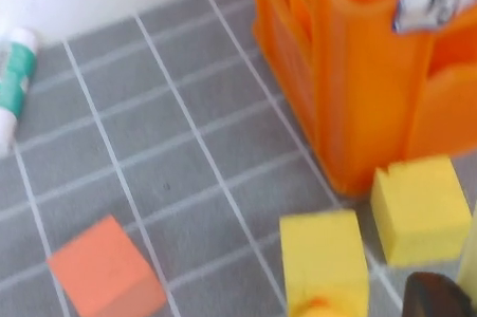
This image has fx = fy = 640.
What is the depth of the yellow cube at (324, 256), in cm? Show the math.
Actual size ≈ 4.4 cm
Endpoints: (320, 214), (329, 304)
Apparent size = √((329 − 320)² + (304 − 214)²) = 90 px
Depth = focal length × actual size / apparent size = 640 × 4.4 / 90 = 31.3 cm
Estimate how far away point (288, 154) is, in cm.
37.9
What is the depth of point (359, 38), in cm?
25.8
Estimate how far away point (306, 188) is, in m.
0.364
